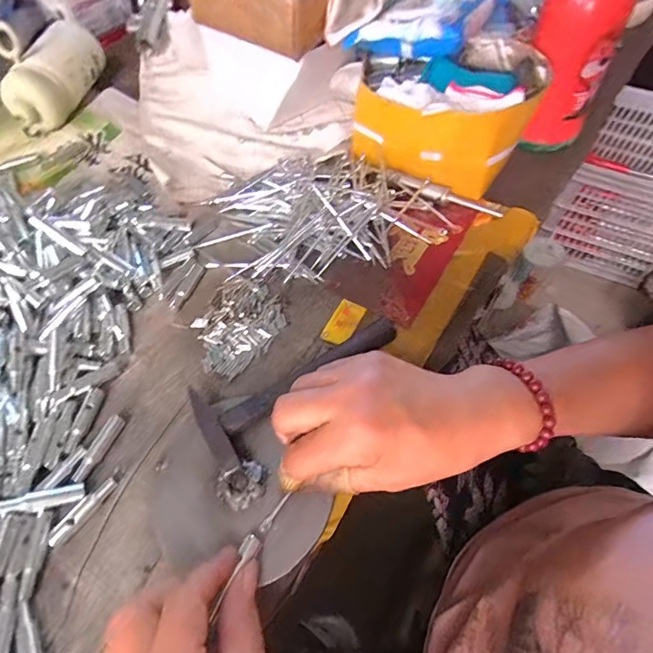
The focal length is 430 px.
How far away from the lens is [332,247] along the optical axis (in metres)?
0.428

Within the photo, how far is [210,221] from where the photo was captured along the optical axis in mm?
453

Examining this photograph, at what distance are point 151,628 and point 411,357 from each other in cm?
24.9

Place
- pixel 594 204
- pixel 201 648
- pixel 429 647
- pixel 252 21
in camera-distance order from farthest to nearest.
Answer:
pixel 594 204
pixel 252 21
pixel 429 647
pixel 201 648

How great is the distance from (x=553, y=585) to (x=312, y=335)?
0.247 metres

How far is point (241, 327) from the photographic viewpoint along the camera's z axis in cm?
37.6

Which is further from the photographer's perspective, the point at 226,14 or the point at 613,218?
the point at 613,218

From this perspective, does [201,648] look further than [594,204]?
No

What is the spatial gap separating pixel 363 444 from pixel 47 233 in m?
0.334

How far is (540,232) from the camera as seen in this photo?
1.096m

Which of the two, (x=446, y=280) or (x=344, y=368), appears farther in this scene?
(x=446, y=280)

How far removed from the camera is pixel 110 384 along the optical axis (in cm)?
35.3

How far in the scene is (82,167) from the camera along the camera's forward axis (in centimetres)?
49.9

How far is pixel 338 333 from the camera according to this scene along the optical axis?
380 mm

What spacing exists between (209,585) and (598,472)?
45.6 cm

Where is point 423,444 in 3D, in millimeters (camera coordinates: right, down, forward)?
(56, 68, 248)

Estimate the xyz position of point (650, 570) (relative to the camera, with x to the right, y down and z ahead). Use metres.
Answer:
(0.180, 0.135, 0.240)

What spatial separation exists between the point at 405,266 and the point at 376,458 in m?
0.217

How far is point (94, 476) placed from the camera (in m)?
0.314

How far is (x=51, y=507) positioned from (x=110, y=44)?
63.6cm

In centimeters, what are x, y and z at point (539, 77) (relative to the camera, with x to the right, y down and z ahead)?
(20.3, -23.8, 41.2)

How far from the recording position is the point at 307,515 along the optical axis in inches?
11.66

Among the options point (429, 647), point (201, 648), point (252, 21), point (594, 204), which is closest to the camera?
point (201, 648)
